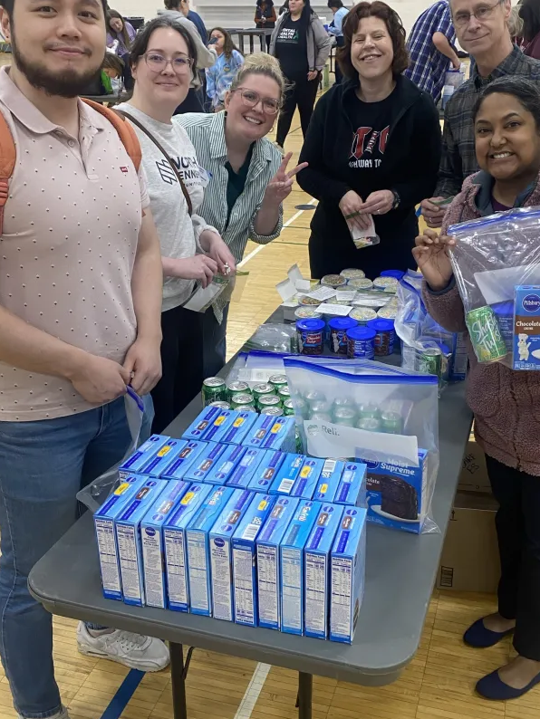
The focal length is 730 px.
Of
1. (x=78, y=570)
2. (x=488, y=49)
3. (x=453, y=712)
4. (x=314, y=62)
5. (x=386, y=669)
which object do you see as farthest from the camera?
(x=314, y=62)

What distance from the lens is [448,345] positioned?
7.70 ft

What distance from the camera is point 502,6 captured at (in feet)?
8.93

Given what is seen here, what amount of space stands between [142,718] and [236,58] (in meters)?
9.50

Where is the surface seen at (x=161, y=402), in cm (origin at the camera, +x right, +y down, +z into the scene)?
(-39, 16, 265)

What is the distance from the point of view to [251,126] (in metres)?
2.56

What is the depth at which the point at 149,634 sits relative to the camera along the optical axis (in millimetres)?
1473

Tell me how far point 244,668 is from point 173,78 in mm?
1917

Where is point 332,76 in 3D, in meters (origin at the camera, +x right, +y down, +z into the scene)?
(1.30, -5.79, 15.06)

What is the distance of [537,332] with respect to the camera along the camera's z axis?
166 cm

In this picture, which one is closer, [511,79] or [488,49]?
[511,79]

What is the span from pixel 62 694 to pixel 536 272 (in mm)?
1925

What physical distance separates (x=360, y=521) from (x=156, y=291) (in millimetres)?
870

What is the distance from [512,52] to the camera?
2759 mm

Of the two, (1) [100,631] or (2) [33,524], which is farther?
(1) [100,631]

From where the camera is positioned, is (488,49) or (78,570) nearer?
(78,570)

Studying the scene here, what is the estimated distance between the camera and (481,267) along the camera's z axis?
1.79 m

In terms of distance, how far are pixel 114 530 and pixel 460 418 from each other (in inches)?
43.5

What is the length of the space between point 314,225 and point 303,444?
1.73m

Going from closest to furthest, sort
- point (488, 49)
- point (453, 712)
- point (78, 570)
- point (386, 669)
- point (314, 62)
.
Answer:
1. point (386, 669)
2. point (78, 570)
3. point (453, 712)
4. point (488, 49)
5. point (314, 62)

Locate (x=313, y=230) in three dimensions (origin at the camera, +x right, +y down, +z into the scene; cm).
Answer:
(20, -58, 332)

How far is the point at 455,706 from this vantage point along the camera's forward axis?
2234mm

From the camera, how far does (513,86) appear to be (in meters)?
1.74
